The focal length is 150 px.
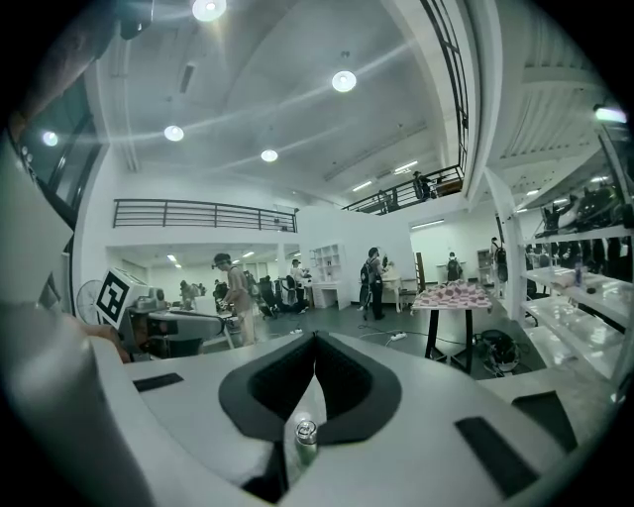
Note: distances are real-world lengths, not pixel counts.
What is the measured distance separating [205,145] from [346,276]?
614.0cm

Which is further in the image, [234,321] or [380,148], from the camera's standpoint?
[380,148]

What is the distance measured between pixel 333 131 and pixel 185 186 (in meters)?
5.548

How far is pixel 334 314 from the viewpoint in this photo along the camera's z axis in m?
3.890

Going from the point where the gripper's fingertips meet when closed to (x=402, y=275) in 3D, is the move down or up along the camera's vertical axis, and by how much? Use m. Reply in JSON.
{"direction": "down", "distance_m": 0.373}

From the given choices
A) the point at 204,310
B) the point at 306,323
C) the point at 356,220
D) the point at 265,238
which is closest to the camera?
the point at 204,310

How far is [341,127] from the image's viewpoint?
4498 mm

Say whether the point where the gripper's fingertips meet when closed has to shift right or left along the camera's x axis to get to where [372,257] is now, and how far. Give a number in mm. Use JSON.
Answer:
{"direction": "right", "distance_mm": 1236}

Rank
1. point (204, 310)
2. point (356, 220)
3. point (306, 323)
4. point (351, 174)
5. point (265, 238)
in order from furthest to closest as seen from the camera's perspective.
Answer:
point (351, 174), point (265, 238), point (356, 220), point (306, 323), point (204, 310)

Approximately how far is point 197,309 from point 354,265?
385.5 cm

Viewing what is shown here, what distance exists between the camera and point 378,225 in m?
3.911

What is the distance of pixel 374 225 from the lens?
3.975 metres

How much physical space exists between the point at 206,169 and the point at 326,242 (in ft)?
16.531

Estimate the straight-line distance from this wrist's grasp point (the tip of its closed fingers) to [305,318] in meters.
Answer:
4.099

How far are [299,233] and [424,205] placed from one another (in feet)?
15.333

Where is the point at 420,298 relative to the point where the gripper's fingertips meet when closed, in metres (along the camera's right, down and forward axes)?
(1.123, 0.372, 1.285)

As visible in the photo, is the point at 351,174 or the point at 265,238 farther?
the point at 351,174

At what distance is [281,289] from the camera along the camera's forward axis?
4.779 meters

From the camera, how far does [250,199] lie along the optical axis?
5.336m

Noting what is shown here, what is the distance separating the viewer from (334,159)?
6.317m

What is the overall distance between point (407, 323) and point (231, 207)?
6072 millimetres

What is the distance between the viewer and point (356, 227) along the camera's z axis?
4318mm

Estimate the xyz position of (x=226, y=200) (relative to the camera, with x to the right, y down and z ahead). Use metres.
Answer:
(-3.174, -2.065, 4.641)

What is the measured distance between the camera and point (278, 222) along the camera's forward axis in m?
6.143

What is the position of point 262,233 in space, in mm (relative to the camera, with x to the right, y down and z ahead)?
(-1981, -938, 5253)

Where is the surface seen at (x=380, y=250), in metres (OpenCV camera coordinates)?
(1.738, -0.238, 3.844)

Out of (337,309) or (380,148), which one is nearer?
(337,309)
